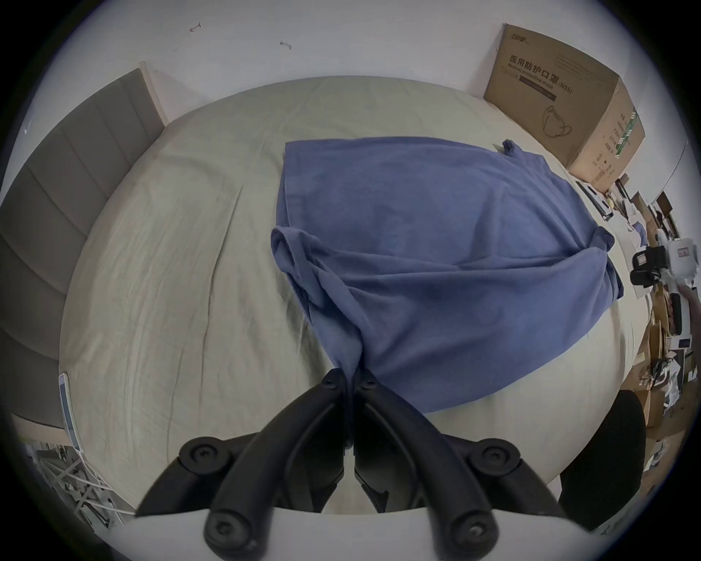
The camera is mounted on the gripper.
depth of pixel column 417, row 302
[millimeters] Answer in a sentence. The range from the camera to pixel column 417, row 302 is 166 millimeters.
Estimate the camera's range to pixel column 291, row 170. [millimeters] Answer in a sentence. The estimated depth of pixel column 291, row 170 from the camera is 236 millimeters.
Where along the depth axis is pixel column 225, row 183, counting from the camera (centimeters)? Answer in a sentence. From the lens, pixel column 225, row 183 is about 23.2 centimeters away.
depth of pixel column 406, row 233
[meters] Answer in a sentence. From the lens, pixel column 406, row 233 is about 0.197 meters away.
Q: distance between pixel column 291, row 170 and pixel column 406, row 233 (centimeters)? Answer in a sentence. Going straight from pixel column 291, row 170 to pixel column 406, row 233 covers 16.7 centimeters.
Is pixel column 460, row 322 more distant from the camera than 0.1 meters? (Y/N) Y
